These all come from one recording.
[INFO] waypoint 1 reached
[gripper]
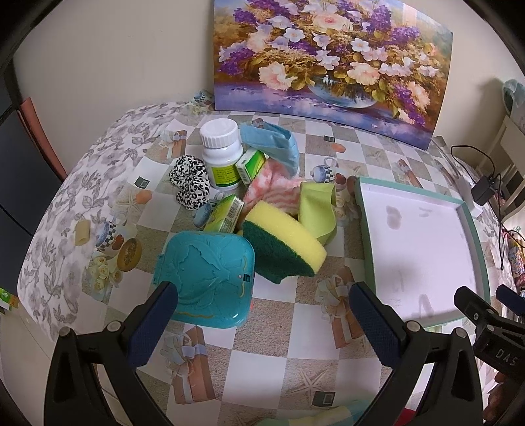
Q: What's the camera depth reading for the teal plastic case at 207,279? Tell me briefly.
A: 15 centimeters.
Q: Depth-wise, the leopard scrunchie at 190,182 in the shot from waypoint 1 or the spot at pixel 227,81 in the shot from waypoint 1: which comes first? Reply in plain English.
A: Looks like the leopard scrunchie at 190,182 in the shot from waypoint 1.
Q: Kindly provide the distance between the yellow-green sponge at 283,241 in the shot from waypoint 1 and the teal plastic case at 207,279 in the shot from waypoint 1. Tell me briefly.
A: About 7 centimeters, straight-line.
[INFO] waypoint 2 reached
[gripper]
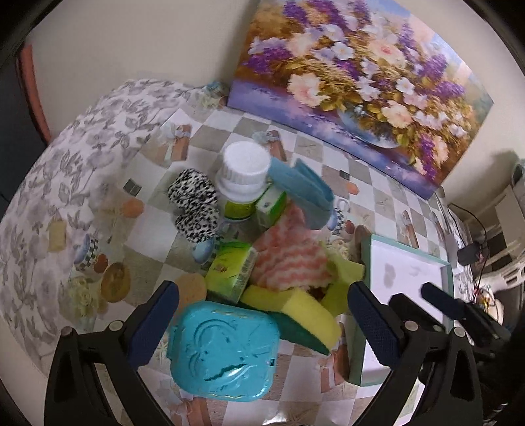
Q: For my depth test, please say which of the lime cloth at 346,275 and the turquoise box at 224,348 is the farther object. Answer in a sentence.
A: The lime cloth is farther.
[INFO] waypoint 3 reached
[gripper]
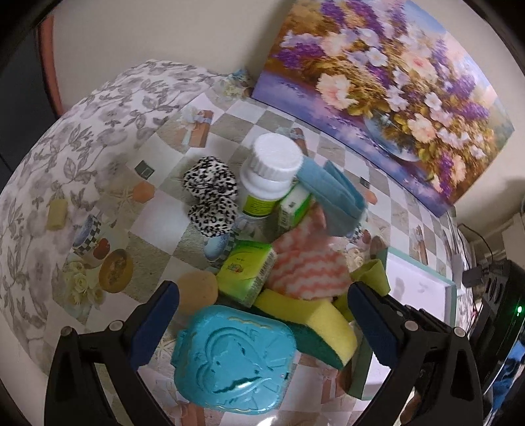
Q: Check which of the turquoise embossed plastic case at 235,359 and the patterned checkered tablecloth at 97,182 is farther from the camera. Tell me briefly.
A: Farther: the patterned checkered tablecloth
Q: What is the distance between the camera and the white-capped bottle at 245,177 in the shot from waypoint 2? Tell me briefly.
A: Close to 20 centimeters.
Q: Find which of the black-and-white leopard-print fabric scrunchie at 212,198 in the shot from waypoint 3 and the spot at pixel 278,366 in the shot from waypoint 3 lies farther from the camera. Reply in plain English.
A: Looks like the black-and-white leopard-print fabric scrunchie at 212,198 in the shot from waypoint 3.
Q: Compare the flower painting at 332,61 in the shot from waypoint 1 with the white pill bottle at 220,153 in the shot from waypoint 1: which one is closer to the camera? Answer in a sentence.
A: That's the white pill bottle.
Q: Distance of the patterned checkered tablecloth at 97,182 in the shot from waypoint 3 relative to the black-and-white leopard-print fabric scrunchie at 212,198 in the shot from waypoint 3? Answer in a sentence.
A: That's roughly 18 centimeters.
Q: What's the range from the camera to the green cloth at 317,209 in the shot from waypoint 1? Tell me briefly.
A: Approximately 18 centimeters.
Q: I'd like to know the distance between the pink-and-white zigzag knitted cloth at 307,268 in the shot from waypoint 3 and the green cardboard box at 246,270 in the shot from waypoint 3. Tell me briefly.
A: Straight line: 6 centimeters.
